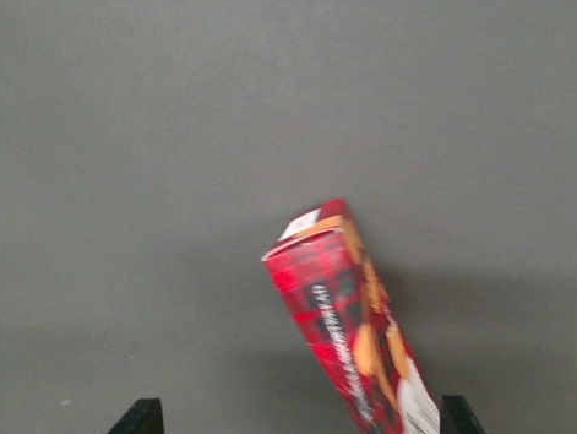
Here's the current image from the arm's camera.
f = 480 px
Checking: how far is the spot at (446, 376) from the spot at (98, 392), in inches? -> 10.4 inches
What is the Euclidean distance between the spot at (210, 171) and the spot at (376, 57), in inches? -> 5.3 inches
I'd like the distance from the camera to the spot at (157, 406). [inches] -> 5.7 inches
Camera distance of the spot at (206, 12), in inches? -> 12.5 inches
